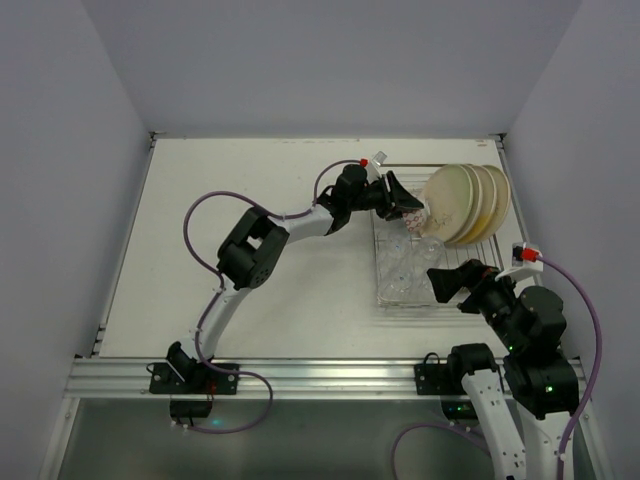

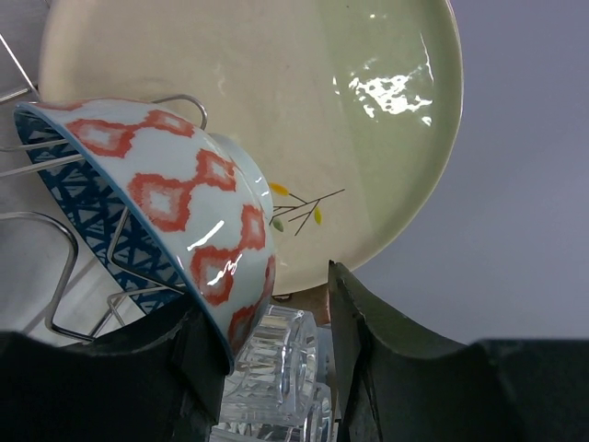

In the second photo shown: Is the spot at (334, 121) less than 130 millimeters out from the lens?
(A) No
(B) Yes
(A)
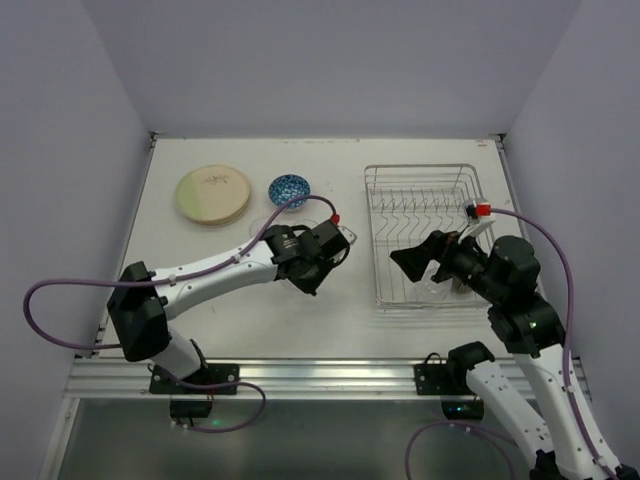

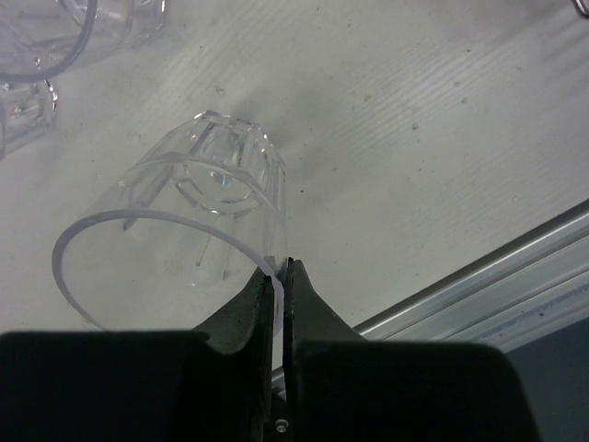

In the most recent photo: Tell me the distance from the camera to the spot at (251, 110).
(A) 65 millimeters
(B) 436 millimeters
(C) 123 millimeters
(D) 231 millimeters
(D)
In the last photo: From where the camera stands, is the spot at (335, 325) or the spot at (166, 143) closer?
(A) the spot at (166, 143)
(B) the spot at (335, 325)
(B)
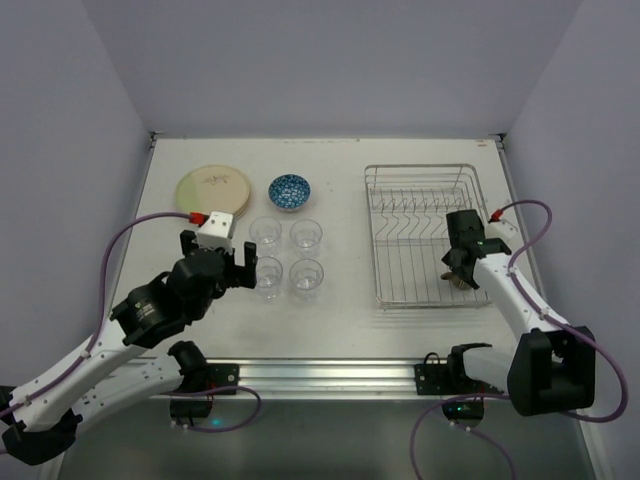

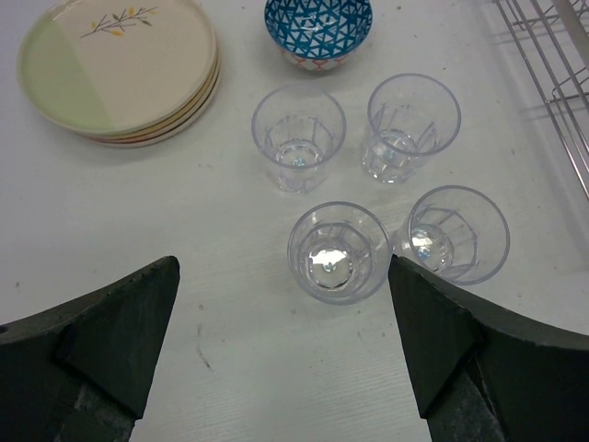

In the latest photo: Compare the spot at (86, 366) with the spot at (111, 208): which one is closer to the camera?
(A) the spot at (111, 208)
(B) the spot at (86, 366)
(B)
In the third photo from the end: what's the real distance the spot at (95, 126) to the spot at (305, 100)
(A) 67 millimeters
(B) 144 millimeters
(B)
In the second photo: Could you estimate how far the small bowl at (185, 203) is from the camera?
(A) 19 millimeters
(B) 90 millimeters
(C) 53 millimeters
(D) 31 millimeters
(B)
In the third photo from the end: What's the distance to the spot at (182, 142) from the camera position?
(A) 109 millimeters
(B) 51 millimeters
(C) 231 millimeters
(C)
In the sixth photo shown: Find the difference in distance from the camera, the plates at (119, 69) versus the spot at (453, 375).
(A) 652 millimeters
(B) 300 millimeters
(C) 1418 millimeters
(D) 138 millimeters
(B)
